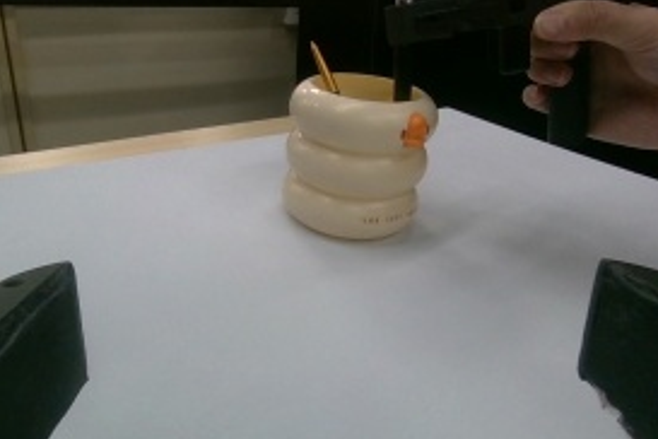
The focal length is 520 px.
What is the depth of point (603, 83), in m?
0.323
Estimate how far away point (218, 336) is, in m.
0.271
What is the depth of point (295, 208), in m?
0.379
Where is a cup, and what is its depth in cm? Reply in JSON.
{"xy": [357, 141], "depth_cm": 32.9}
